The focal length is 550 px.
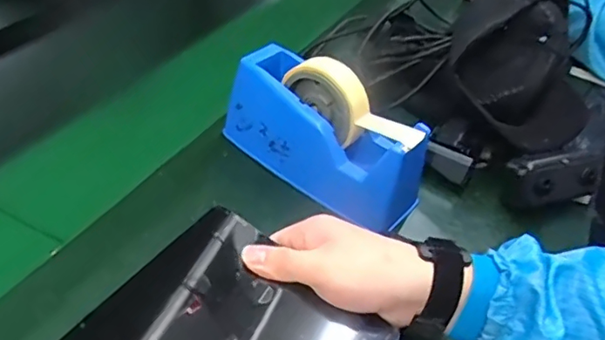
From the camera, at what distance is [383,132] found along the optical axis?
0.481 metres

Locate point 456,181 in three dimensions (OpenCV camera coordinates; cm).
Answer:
(15.5, 1.2, 55.7)

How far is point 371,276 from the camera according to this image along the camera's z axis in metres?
0.357

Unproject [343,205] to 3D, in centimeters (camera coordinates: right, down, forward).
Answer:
(3.8, 3.3, 51.2)

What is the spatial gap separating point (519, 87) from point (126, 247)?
424 millimetres

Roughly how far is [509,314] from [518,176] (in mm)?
208

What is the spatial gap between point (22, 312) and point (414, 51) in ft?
1.565

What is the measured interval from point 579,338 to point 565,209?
0.208m

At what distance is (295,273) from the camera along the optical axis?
36.9cm

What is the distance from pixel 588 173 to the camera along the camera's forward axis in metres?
0.551

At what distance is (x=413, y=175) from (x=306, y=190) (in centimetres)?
10.6

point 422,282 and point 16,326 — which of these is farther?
point 16,326

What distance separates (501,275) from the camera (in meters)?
0.358

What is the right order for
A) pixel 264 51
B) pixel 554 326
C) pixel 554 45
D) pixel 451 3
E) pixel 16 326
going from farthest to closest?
pixel 451 3
pixel 554 45
pixel 264 51
pixel 16 326
pixel 554 326

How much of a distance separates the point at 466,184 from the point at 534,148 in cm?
7.9

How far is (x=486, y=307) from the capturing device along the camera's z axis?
14.06 inches

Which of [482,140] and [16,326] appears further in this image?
[482,140]

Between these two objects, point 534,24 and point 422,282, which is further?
point 534,24

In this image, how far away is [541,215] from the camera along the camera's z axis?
21.36 inches

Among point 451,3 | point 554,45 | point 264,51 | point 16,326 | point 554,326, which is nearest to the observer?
point 554,326

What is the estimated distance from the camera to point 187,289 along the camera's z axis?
73.9cm

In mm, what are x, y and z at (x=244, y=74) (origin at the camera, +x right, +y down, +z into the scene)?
(-56, -92, 532)

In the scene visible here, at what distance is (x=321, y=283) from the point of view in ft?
1.194
